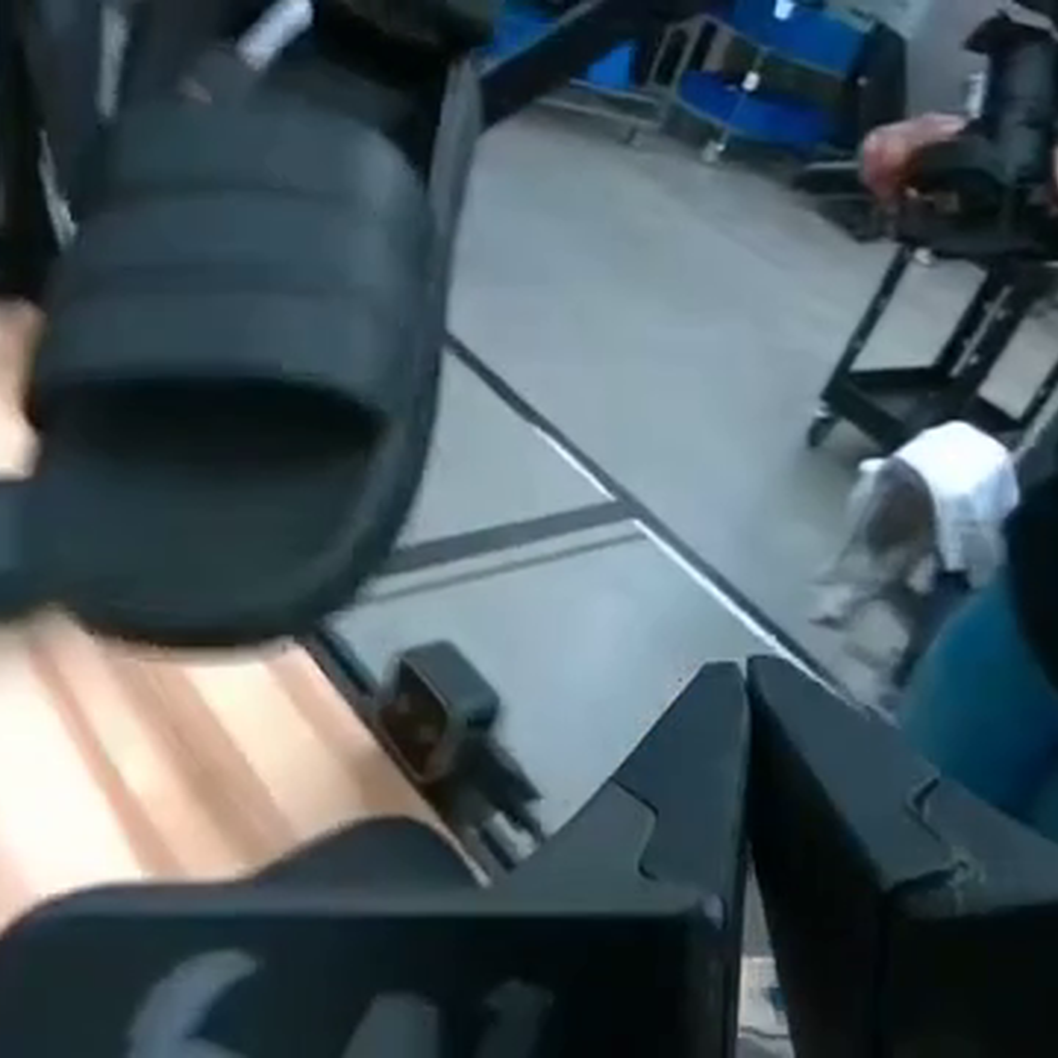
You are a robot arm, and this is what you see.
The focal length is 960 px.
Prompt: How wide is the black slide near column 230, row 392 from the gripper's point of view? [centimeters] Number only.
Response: 9.5

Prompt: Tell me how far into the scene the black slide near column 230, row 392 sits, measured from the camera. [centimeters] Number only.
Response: 23.4

